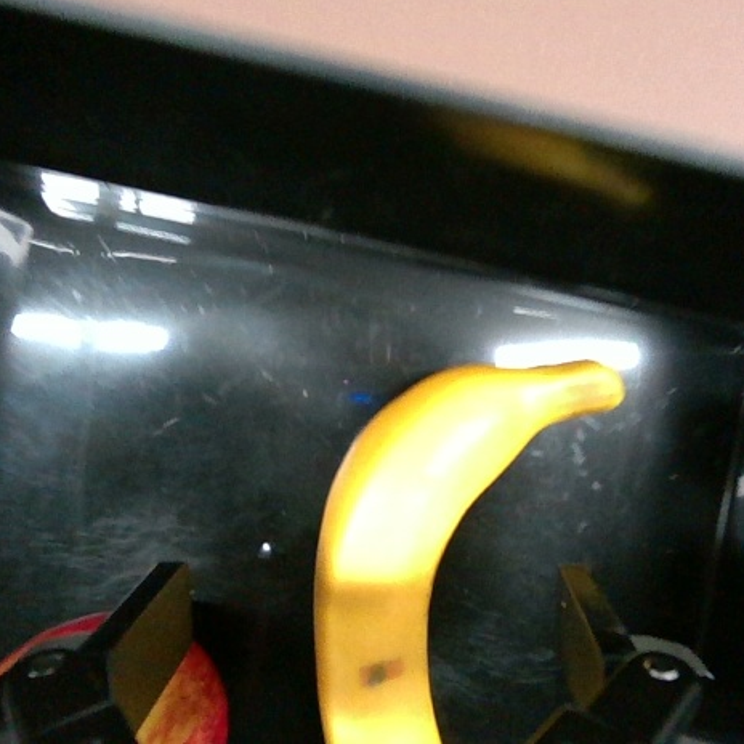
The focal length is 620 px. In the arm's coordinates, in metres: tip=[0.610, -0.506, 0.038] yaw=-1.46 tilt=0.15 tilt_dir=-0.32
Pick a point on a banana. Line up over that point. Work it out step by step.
Banana: at (408, 504)
Going straight down, the gripper lands at: (373, 600)
Offset right in the image ~ 0.010 m
Offset up in the image ~ 0.025 m
Image right, in the arm's axes = (cos(yaw), sin(yaw)) = (cos(-1.46), sin(-1.46)) = (0.111, -0.994)
Image up, in the arm's axes = (-sin(yaw), cos(yaw)) = (0.994, 0.111)
Move = offset right * image right + offset up * image up = 0.010 * (0.111, -0.994) + 0.025 * (0.994, 0.111) = (0.026, -0.007) m
New position = tip + move = (0.610, -0.506) + (0.026, -0.007) = (0.636, -0.513) m
Length of the move = sqrt(0.026**2 + (-0.007)**2) = 0.027 m
Already lined up (within 0.02 m)? 0.027 >= 0.02, so no
